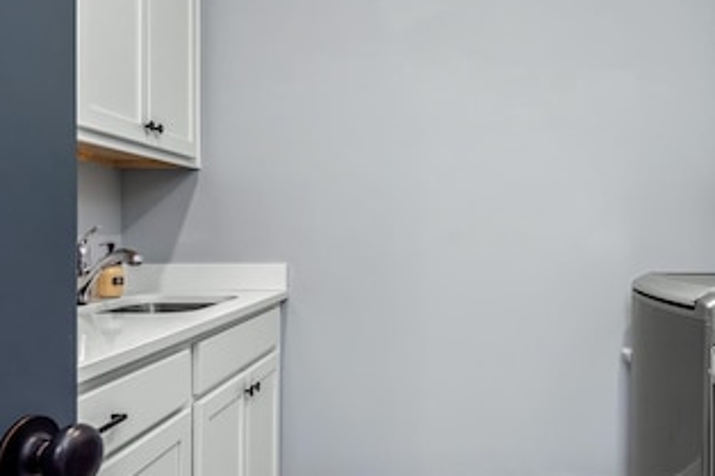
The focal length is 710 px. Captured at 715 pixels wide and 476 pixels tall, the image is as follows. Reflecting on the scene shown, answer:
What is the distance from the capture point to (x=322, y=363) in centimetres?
279

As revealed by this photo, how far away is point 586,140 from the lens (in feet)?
8.62

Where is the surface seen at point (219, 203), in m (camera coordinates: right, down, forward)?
(-0.51, -0.13, 2.83)

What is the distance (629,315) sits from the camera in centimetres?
260

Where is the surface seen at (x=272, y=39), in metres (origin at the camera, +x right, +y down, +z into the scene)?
(-0.31, -0.75, 2.79)

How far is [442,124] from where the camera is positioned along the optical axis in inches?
107

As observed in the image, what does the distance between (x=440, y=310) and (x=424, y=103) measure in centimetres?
80

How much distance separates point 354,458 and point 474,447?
47 centimetres

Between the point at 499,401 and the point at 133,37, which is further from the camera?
the point at 499,401

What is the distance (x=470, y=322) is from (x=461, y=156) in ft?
2.10

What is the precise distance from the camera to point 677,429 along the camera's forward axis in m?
1.90

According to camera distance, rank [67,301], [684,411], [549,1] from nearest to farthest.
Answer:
[67,301]
[684,411]
[549,1]

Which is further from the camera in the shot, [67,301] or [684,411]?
[684,411]

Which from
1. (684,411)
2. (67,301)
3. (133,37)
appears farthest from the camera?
(133,37)

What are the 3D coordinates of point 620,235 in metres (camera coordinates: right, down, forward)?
(1.01, -0.01, 2.61)

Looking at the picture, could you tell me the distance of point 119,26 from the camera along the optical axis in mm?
2138

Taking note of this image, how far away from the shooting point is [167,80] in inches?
98.0

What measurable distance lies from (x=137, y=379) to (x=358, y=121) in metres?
1.48

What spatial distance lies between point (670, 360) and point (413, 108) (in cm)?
134

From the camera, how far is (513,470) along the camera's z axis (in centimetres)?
268

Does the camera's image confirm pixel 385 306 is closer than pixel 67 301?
No

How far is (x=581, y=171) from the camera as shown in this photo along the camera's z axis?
2.63m

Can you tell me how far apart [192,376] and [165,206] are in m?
1.13
